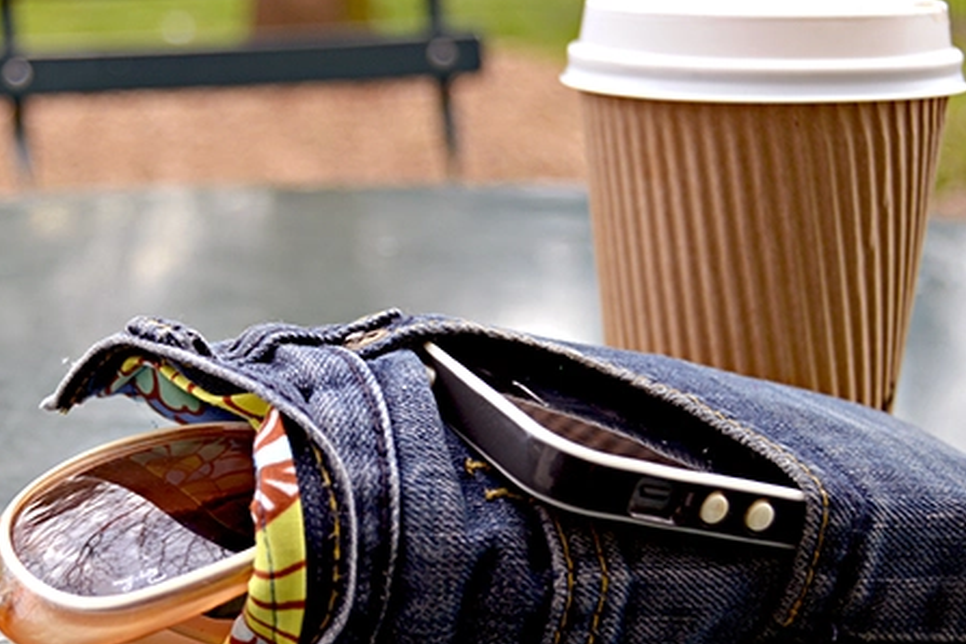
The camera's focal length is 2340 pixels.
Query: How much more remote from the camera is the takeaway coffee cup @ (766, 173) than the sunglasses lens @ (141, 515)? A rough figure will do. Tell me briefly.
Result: by 84 millimeters
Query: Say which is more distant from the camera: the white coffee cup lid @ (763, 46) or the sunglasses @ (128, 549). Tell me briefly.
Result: The white coffee cup lid is the more distant one.
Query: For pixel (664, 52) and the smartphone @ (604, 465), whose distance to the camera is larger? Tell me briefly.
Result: Looks like pixel (664, 52).
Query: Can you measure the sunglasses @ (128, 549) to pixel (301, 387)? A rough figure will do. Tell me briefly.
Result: My estimate is 42 millimeters.
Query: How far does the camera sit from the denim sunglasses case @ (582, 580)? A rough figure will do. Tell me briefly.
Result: Close to 390 millimeters.
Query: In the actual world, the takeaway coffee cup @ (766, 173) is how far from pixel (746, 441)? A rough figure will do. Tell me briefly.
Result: Estimated: 106 millimeters.
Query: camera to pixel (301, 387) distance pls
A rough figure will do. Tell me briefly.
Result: Close to 399 millimeters.
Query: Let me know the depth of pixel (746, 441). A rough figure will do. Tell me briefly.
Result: It's about 410 millimeters away.
